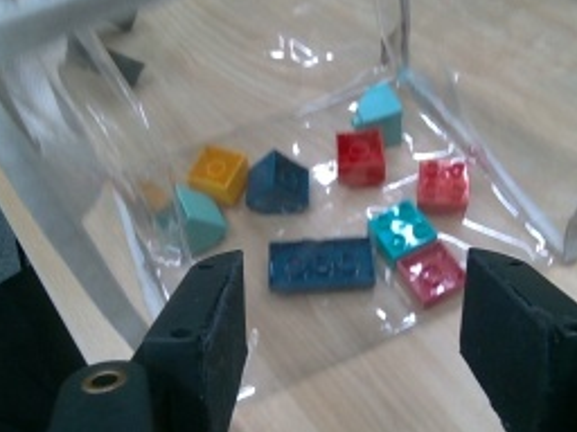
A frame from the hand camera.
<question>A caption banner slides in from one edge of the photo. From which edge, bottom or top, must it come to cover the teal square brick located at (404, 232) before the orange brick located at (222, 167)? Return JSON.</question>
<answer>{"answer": "bottom"}</answer>
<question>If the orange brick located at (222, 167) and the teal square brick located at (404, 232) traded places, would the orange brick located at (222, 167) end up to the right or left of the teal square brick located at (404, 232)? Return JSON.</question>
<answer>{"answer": "right"}</answer>
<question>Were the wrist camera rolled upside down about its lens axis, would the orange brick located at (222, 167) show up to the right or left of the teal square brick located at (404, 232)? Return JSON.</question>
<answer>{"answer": "right"}</answer>
